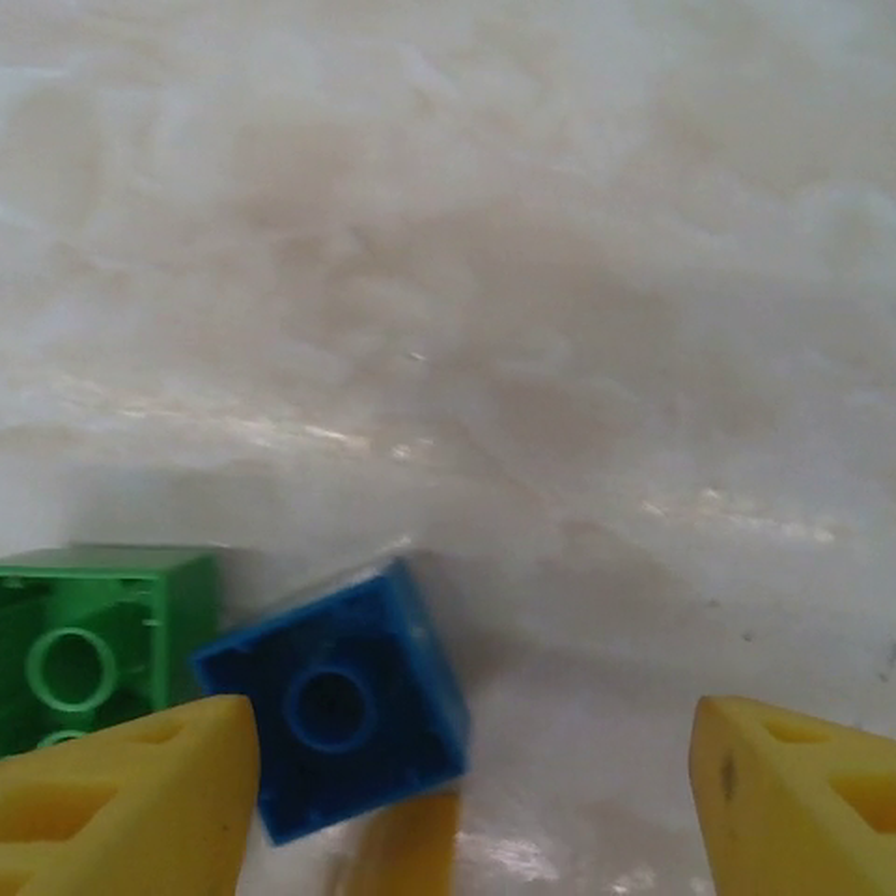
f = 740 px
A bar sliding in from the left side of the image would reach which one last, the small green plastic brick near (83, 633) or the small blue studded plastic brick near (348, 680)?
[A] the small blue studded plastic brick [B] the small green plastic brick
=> A
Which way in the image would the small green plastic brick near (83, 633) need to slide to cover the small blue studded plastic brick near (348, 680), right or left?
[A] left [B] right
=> B
